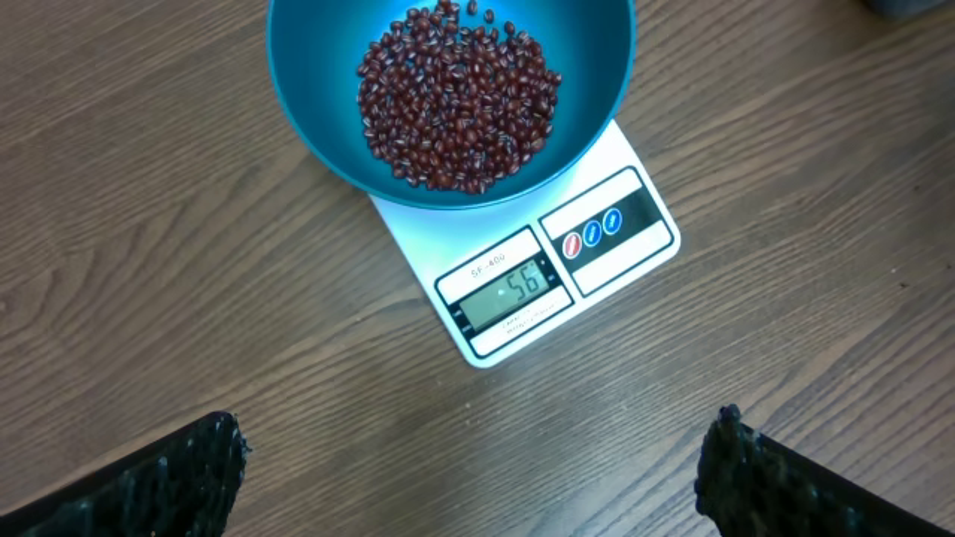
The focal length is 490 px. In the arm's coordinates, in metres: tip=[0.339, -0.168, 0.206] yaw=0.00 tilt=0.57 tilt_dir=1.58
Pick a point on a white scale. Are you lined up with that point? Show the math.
White scale: at (523, 260)
Spot straight below the gripper: (477, 364)
Gap right in the image ≈ 0.026 m
Gap up in the image ≈ 0.062 m
Image right, in the arm's axes = (cos(yaw), sin(yaw)) = (cos(0.00), sin(0.00)) = (1.000, 0.000)
Image up, in the arm's axes = (-sin(yaw), cos(yaw)) = (0.000, 1.000)
Move = gap right * image right + gap up * image up = 0.026 * (1.000, 0.000) + 0.062 * (0.000, 1.000) = (0.026, 0.062) m
New position = tip + move = (0.339, -0.168) + (0.026, 0.062) = (0.365, -0.106) m
Distance to move = sqrt(0.026^2 + 0.062^2) = 0.067 m
Lined up (within 0.02 m)? 0.067 >= 0.02, so no
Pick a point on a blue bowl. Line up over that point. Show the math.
Blue bowl: at (323, 30)
Spot straight below the gripper: (477, 364)
Gap right in the image ≈ -0.082 m
Gap up in the image ≈ 0.174 m
Image right, in the arm's axes = (cos(yaw), sin(yaw)) = (cos(0.00), sin(0.00)) = (1.000, 0.000)
Image up, in the arm's axes = (-sin(yaw), cos(yaw)) = (0.000, 1.000)
Move = gap right * image right + gap up * image up = -0.082 * (1.000, 0.000) + 0.174 * (0.000, 1.000) = (-0.082, 0.174) m
New position = tip + move = (0.339, -0.168) + (-0.082, 0.174) = (0.257, 0.006) m
Distance to move = sqrt((-0.082)^2 + 0.174^2) = 0.192 m
Lined up already (within 0.02 m)? 0.192 >= 0.02, so no
